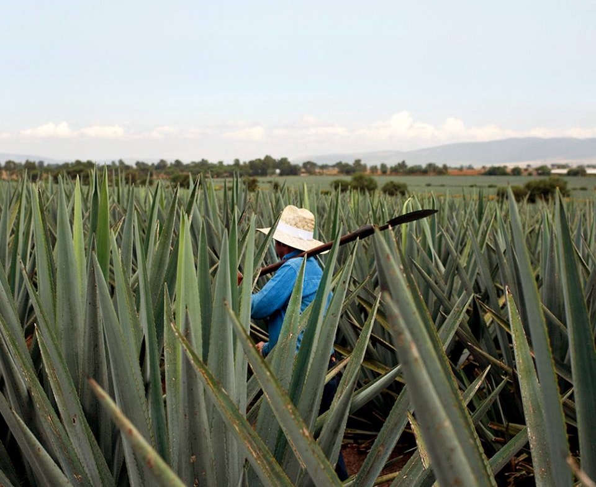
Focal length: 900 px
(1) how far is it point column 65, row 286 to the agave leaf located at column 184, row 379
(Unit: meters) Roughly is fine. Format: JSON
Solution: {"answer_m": 0.9}
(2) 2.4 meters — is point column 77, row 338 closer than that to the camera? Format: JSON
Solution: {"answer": false}
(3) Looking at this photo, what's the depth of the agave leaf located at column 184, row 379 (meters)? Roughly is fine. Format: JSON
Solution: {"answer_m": 3.5}
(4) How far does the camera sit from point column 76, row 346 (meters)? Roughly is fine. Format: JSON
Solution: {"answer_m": 4.1}
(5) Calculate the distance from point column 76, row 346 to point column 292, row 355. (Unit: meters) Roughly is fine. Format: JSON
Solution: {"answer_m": 1.0}
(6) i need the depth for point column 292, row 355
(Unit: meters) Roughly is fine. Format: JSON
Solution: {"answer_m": 3.9}
